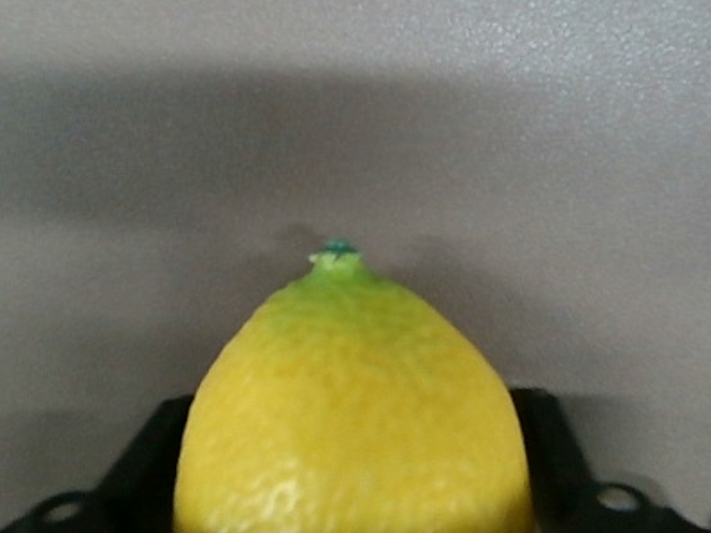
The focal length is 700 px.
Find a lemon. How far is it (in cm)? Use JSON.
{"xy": [353, 460], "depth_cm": 9.9}
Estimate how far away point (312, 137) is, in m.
0.140
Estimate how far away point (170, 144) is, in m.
0.140
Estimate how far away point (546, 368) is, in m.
0.146
